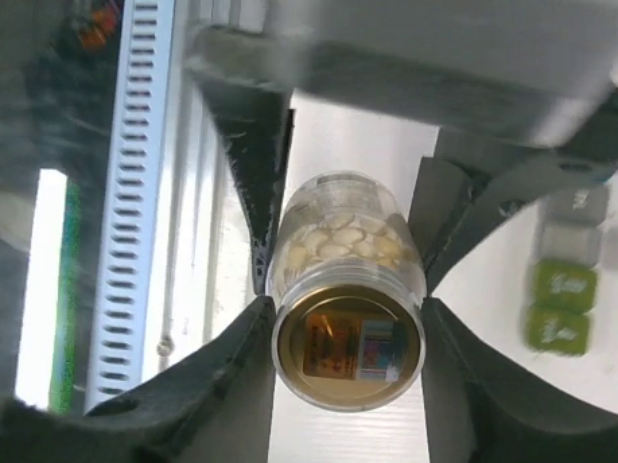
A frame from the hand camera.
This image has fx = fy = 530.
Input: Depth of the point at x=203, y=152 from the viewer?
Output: 387 millimetres.
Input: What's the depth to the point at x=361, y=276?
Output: 132 millimetres.
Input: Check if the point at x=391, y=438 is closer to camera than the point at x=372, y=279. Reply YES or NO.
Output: NO.
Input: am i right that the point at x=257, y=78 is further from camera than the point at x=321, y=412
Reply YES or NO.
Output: NO.
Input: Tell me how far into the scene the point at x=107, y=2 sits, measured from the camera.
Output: 406 millimetres.
